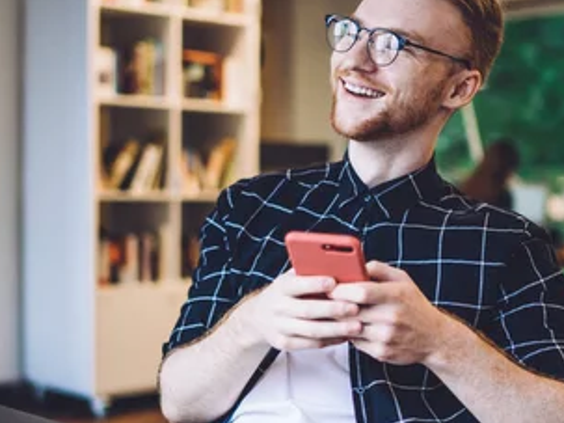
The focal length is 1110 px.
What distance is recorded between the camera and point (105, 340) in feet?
16.6

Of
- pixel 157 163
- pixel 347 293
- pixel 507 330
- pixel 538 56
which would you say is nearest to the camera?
pixel 347 293

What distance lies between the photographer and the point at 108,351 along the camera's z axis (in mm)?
5078

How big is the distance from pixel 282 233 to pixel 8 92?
426 cm

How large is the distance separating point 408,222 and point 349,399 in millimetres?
245

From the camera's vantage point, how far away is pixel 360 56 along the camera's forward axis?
1.46 meters

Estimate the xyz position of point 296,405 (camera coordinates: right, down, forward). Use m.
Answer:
(0.02, 0.24, 1.38)

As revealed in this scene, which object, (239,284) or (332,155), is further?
(332,155)

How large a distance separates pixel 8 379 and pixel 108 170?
1192 mm

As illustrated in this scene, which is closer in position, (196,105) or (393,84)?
(393,84)

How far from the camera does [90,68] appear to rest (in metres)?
4.99

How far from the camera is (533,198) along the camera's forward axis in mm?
5741

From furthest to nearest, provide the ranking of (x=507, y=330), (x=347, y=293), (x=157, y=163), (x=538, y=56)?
(x=538, y=56) > (x=157, y=163) > (x=507, y=330) > (x=347, y=293)

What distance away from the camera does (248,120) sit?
18.0 ft

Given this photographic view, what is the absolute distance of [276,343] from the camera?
1203 millimetres

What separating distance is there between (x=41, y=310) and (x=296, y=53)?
2955 mm

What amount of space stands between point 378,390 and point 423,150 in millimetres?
366

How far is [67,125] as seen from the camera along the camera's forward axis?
5180 mm

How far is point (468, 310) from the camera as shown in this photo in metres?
1.37

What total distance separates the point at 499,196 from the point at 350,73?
4392mm

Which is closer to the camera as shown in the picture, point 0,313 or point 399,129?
point 399,129

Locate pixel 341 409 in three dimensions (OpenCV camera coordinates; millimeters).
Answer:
(74, 245, 1373)

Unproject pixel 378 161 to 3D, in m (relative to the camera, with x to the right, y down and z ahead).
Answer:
(0.13, -0.07, 1.51)
